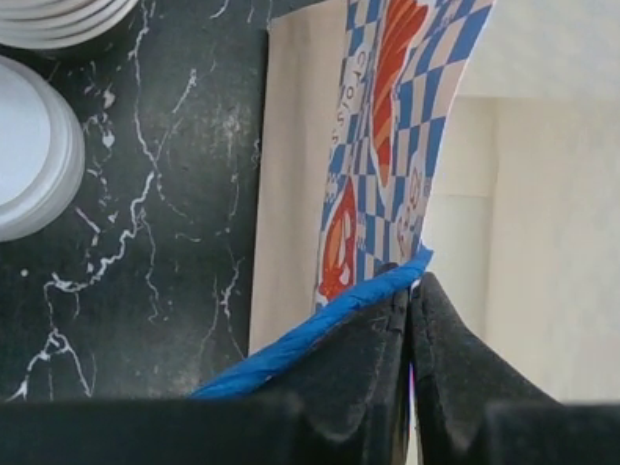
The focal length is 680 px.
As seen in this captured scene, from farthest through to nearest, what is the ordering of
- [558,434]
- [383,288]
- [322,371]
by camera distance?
[383,288]
[322,371]
[558,434]

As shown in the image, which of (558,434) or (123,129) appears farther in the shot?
(123,129)

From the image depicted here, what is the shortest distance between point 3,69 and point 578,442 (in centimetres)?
35.9

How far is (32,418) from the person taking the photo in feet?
0.117

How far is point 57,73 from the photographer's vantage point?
381mm

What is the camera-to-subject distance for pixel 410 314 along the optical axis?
119 millimetres

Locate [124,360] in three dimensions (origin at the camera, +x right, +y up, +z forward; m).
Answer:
(-0.099, -0.070, 0.395)

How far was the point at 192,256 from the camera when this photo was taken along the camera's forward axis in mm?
399

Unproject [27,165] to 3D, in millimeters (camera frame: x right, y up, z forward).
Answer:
(-129, 32, 338)

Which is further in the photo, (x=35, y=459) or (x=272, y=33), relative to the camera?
(x=272, y=33)

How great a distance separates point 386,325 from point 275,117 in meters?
0.290

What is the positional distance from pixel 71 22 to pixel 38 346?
0.655ft

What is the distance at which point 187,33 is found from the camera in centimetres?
39.1

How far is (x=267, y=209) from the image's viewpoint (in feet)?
1.280

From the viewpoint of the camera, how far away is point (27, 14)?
225 mm

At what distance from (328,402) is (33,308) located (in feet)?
1.115

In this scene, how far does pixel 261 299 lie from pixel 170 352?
0.194 feet

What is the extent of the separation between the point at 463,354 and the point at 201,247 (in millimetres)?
317

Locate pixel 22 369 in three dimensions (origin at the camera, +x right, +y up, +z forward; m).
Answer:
(-0.148, -0.072, 0.387)

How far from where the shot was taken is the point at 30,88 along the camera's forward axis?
34.3 centimetres

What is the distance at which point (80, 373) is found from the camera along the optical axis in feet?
1.285

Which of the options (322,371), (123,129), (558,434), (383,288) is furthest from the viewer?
(123,129)
